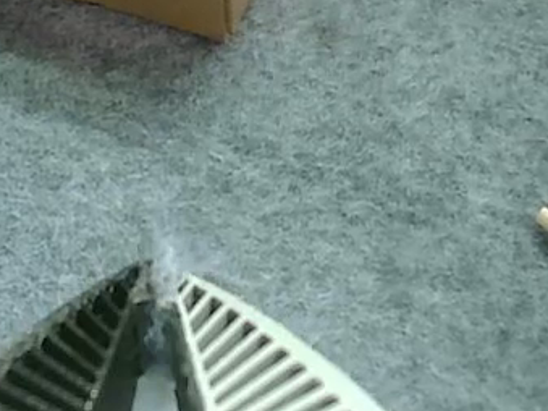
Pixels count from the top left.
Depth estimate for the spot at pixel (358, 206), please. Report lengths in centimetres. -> 20.7
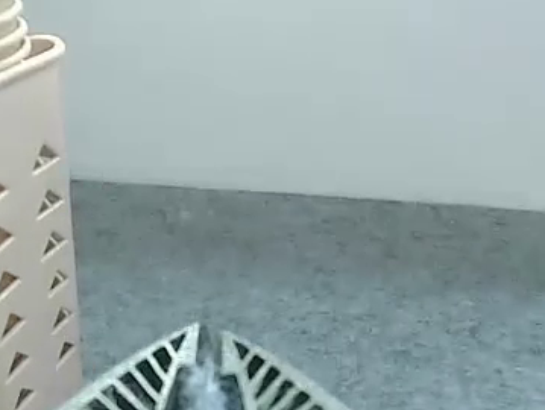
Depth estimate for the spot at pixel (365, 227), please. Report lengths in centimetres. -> 44.7
